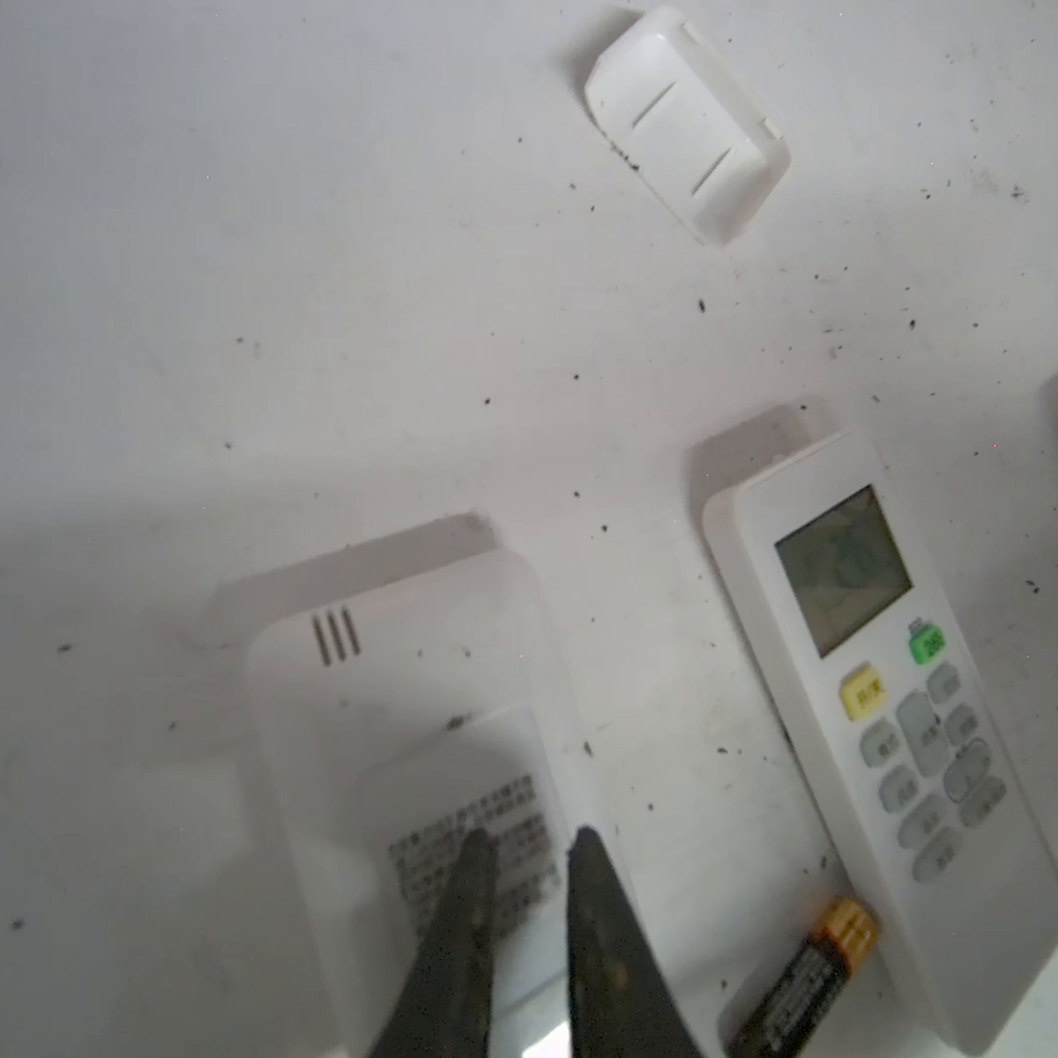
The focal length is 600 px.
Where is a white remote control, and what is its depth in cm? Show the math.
Pixel: (852, 629)
Edge pixels: (782, 462), (1011, 1012)
Size in the image = sqrt((1011 - 782)**2 + (1012 - 462)**2) = 596 px
Real size ~ 13.0 cm
Distance = focal length * real size / size in the image = 600 * 13.0 / 596 = 13.1 cm
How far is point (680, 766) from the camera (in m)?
0.133
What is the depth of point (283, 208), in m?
0.119
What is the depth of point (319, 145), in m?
0.124
